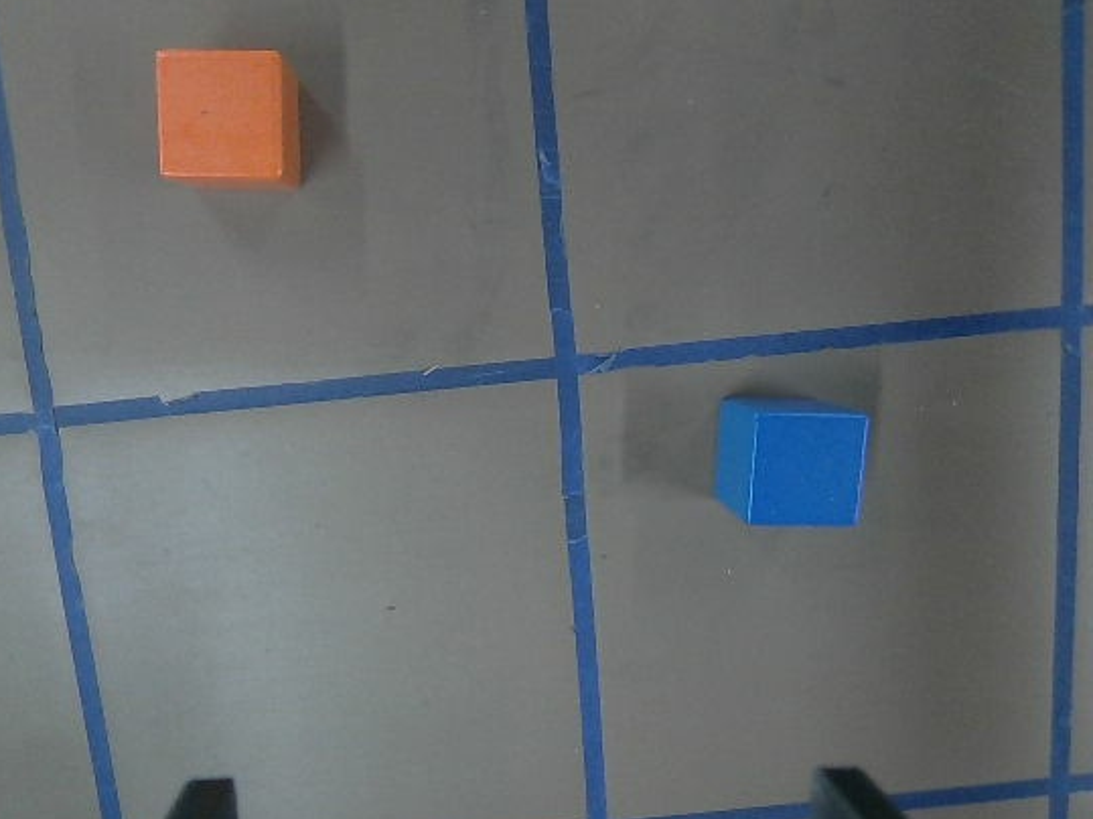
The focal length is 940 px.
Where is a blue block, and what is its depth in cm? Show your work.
Position in the image: (793, 455)
Opposite edges: (719, 459), (863, 465)
Apparent size = sqrt((863 - 719)^2 + (465 - 459)^2) = 144 px
True size ≈ 6.1 cm
Distance = focal length * true size / apparent size = 940 * 6.1 / 144 = 39.8 cm
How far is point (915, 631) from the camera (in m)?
0.46
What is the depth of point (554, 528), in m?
0.45
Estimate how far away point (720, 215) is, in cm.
42.8
